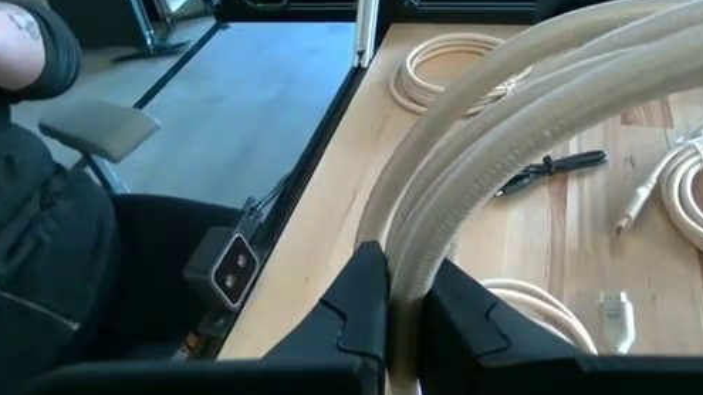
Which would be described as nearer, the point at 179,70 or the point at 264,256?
the point at 264,256

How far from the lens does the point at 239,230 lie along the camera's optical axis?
1.129 ft

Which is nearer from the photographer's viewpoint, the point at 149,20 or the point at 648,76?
the point at 648,76

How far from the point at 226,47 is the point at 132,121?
193.8cm

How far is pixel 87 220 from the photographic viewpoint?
52.9 centimetres

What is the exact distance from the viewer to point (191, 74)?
2309mm

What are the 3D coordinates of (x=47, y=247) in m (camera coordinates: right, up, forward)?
(-0.309, -0.051, 0.467)

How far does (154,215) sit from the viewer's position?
2.003 ft

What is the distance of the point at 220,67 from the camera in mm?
2303

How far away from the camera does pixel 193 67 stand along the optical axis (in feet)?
7.719

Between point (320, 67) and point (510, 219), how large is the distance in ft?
6.232

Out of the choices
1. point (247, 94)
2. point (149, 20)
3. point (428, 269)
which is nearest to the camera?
point (428, 269)

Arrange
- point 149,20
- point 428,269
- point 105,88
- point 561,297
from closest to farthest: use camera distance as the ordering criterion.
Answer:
1. point 428,269
2. point 561,297
3. point 105,88
4. point 149,20

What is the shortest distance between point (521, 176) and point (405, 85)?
0.178 meters

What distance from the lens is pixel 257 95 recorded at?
6.758 feet

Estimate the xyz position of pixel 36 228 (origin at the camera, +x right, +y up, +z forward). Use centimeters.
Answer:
(-32.1, -3.1, 46.7)

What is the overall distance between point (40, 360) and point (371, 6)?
1.692ft

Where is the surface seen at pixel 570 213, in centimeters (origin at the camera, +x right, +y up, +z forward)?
(17.5, -1.3, 36.4)

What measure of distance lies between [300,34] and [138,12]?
923 mm

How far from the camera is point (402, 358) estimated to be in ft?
0.280

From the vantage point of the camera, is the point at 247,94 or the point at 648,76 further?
the point at 247,94

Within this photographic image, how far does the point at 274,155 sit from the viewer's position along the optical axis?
174.6 centimetres

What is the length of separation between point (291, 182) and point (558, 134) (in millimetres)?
383
